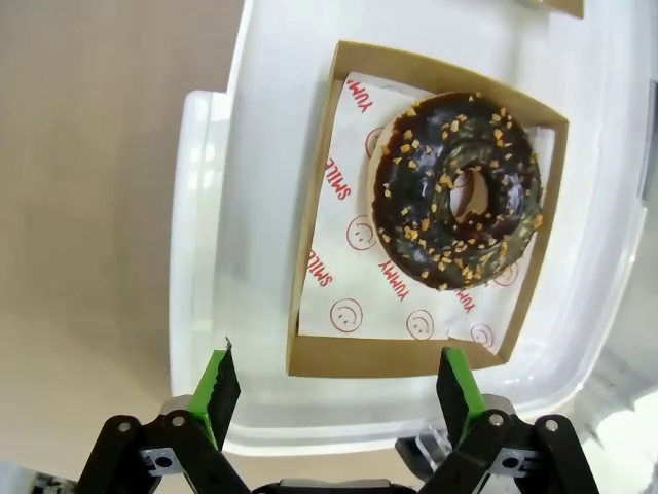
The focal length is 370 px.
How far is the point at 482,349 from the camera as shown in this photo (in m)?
0.202

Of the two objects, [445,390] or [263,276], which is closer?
[445,390]

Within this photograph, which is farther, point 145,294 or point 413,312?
point 413,312

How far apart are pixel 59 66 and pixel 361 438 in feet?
0.843

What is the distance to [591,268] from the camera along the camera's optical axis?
0.770ft

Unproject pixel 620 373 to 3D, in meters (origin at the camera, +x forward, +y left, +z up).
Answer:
(0.269, -0.283, -0.115)

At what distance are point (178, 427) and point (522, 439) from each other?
0.095m

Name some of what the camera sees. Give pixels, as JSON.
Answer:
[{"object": "chocolate donut", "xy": [459, 190]}]

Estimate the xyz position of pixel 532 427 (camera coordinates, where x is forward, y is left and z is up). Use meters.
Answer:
(0.089, -0.059, -0.050)

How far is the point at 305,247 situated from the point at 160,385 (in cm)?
11.9

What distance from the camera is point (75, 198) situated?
15.1cm

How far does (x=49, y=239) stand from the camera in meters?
0.153

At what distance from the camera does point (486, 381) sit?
0.788 ft

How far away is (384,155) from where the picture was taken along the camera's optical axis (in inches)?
5.83

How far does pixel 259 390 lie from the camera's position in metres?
0.197

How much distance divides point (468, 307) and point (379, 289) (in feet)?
0.192

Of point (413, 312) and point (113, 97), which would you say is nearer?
point (113, 97)

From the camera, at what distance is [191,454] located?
0.256 feet
